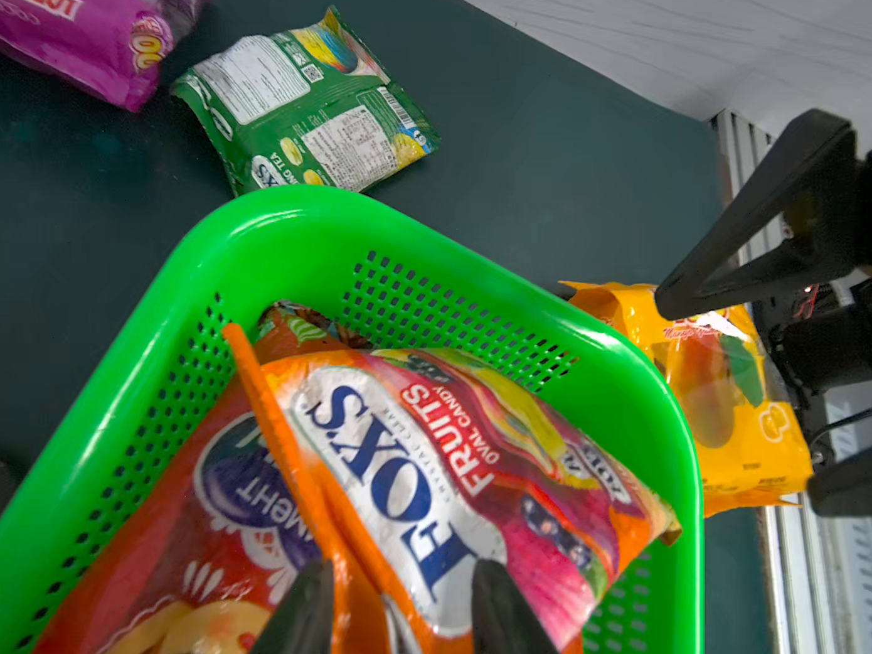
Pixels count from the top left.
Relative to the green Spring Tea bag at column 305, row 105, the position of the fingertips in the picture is lower.
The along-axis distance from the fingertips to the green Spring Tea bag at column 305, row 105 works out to 10.3 inches.
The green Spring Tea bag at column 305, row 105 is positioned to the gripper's left.
